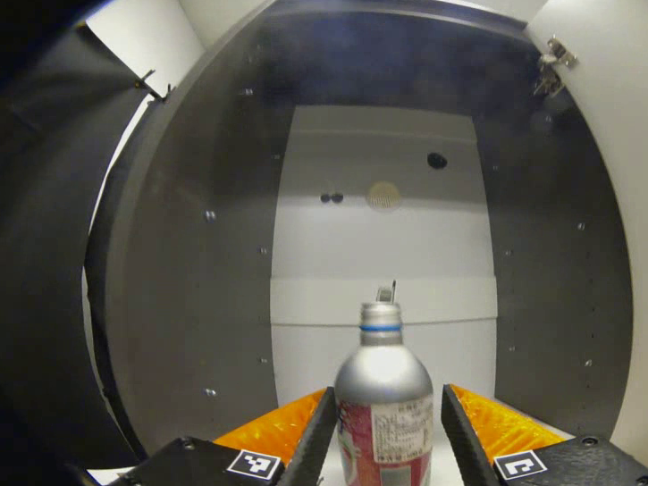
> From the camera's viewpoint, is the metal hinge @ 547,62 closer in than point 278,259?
Yes.
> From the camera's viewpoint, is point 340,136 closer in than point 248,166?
No.
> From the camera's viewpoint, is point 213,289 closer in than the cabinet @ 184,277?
No.
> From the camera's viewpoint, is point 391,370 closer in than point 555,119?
Yes.
